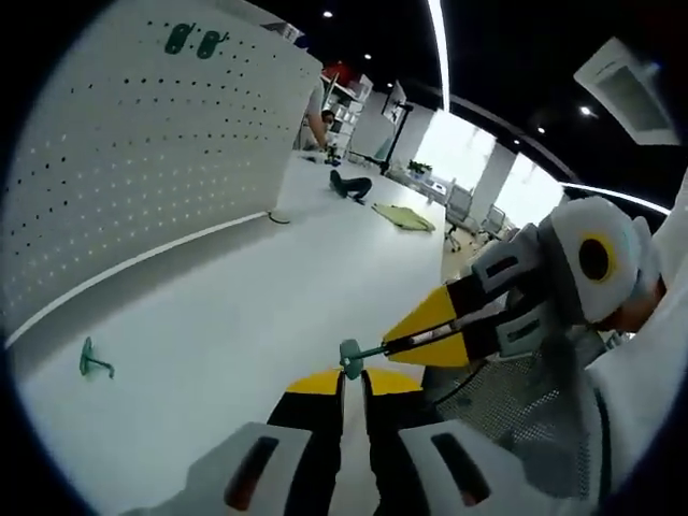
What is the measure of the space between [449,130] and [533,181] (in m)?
2.46

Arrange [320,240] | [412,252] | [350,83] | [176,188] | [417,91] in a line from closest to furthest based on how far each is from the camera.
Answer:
[176,188], [320,240], [412,252], [350,83], [417,91]

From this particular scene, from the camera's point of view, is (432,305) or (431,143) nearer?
(432,305)

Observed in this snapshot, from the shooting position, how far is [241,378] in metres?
0.19

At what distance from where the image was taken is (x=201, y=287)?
0.26 m

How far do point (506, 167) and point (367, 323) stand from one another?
600.4 cm

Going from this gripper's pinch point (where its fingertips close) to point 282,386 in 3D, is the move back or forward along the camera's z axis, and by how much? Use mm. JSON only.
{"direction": "forward", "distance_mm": 77}

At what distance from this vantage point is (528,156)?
386.8 centimetres

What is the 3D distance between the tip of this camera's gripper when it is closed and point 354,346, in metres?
0.006

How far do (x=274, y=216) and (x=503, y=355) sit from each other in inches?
19.89

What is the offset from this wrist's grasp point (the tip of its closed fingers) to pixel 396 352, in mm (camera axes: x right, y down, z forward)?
(30, 2, 1)

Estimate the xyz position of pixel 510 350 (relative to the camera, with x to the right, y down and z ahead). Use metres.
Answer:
(0.098, 0.054, 0.106)

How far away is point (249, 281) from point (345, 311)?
0.487 feet

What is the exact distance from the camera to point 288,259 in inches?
15.27

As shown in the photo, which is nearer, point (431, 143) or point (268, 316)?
point (268, 316)

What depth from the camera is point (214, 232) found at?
1.211ft

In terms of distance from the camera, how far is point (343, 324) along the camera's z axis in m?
0.31

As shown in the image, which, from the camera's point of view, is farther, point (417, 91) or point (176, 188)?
point (417, 91)

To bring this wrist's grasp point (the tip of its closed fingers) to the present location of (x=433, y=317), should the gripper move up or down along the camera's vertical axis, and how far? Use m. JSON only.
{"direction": "up", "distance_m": 0.019}

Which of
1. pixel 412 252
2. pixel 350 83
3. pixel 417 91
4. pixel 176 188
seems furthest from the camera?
pixel 417 91

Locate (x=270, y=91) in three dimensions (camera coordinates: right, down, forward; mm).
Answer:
(-138, -298, 295)

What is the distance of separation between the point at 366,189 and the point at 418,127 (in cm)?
515.2

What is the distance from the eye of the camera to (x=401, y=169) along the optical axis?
10.573 ft

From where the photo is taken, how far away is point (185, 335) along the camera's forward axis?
0.640 ft

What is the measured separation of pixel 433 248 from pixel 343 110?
3955 millimetres

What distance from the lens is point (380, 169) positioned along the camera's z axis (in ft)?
6.81

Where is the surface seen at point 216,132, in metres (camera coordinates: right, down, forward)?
(-0.203, -0.199, 0.261)
